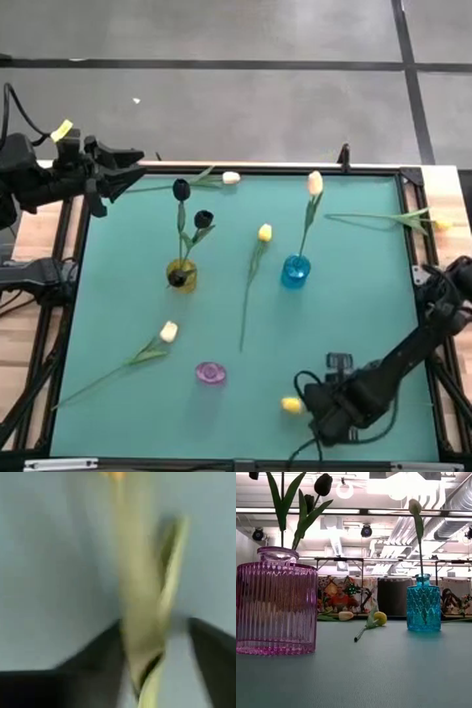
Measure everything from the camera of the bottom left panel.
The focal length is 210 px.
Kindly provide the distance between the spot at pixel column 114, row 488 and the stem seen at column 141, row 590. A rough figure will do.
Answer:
My estimate is 5 centimeters.
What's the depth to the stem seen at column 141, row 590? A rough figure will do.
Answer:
Roughly 10 centimeters from the viewpoint.
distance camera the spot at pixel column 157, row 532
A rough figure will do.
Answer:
About 10 centimeters from the camera.
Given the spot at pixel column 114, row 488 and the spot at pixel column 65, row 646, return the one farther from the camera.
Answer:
The spot at pixel column 65, row 646 is more distant.
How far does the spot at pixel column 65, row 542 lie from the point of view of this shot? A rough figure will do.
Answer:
Looks like 11 centimeters.
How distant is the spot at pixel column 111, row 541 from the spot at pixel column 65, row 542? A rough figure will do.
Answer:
The distance is about 2 centimeters.
